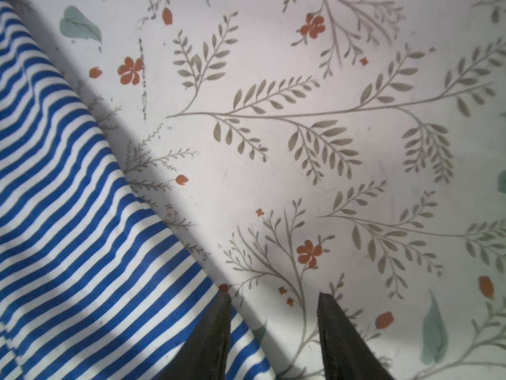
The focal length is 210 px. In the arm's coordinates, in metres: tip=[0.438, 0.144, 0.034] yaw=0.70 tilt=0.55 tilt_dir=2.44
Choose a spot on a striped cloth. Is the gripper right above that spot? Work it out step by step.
Striped cloth: pixel (94, 293)
Going straight down, the gripper lands at: (278, 291)
Gap right in the image ≈ -0.107 m
Gap up in the image ≈ -0.006 m
Image right, in the arm's axes = (cos(yaw), sin(yaw)) = (cos(0.70), sin(0.70)) = (0.765, 0.644)
Image up, in the arm's axes = (-sin(yaw), cos(yaw)) = (-0.644, 0.765)
Move = gap right × image right + gap up × image up = -0.107 × (0.765, 0.644) + (-0.006) × (-0.644, 0.765) = (-0.078, -0.073) m
New position = tip + move = (0.438, 0.144) + (-0.078, -0.073) = (0.360, 0.071) m
Distance to move = √((-0.078)² + (-0.073)²) = 0.107 m
Lined up (within 0.02 m)? 0.107 ≥ 0.02, so no
